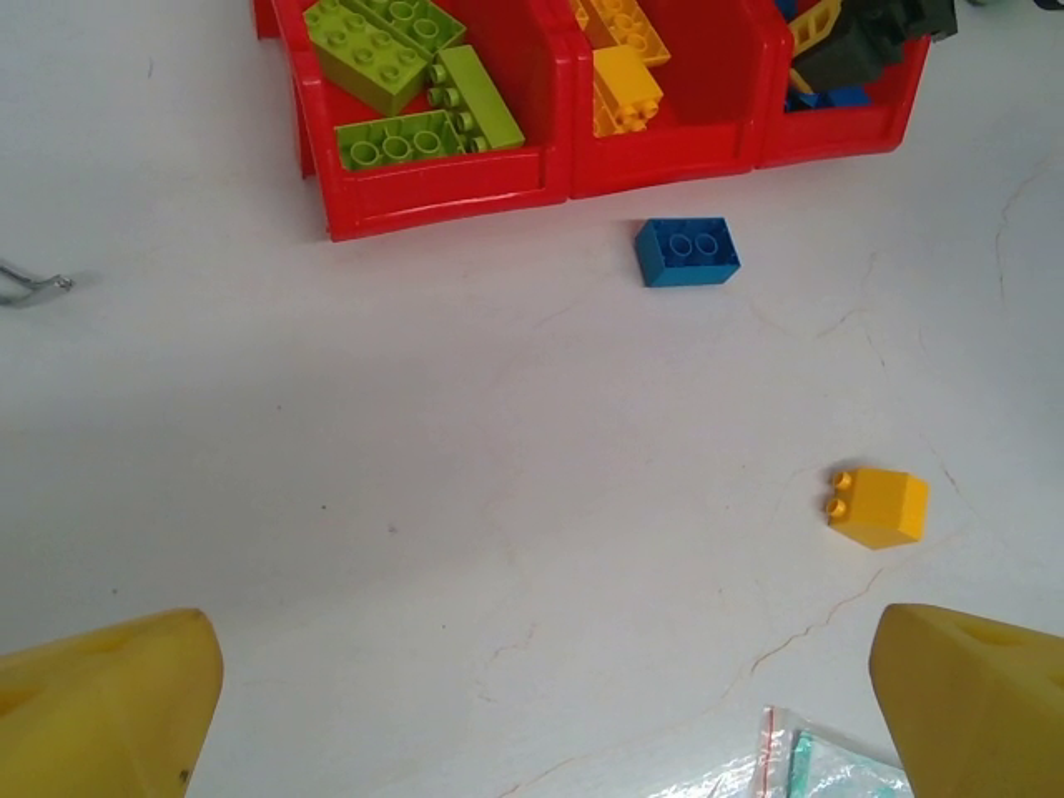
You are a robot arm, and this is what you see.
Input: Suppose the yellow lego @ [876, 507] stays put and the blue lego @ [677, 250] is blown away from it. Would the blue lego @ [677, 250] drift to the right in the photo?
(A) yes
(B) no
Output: B
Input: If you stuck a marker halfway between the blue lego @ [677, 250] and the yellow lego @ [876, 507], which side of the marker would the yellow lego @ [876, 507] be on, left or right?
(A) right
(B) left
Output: A
